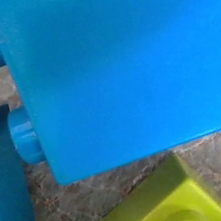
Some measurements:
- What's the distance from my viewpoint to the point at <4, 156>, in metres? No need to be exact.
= 0.07
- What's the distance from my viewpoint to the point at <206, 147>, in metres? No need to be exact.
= 0.08
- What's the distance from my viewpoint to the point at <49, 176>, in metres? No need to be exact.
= 0.08
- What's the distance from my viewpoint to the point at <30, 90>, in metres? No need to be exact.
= 0.05
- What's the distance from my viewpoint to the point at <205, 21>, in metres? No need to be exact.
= 0.05
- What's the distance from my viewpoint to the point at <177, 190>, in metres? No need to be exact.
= 0.06
